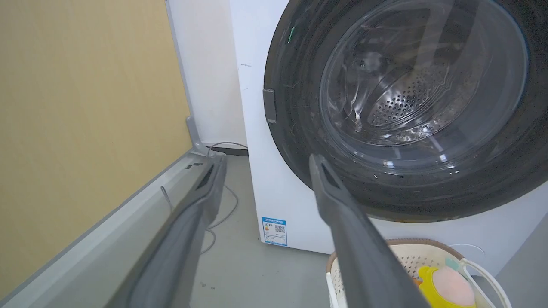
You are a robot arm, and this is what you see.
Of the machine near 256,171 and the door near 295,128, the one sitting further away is the machine.
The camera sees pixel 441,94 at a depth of 36.4 cm.
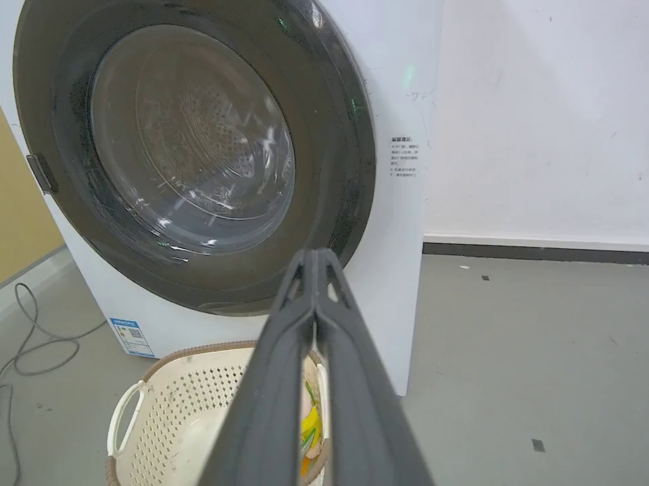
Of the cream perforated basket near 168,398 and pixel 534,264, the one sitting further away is pixel 534,264.
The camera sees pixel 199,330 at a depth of 61.9 cm.
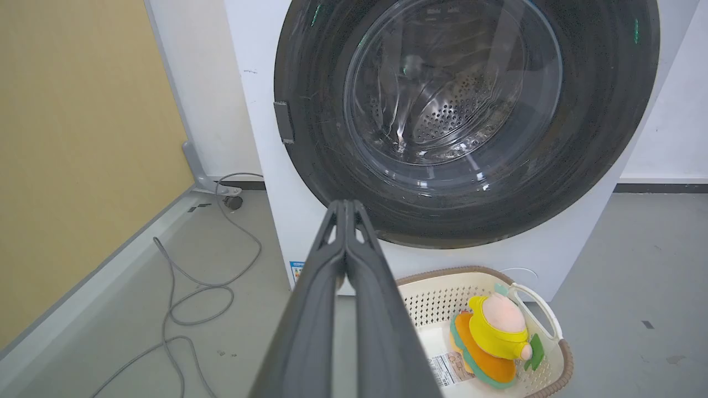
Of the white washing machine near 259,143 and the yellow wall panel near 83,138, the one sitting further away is the yellow wall panel.
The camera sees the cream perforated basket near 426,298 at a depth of 56.3 cm.
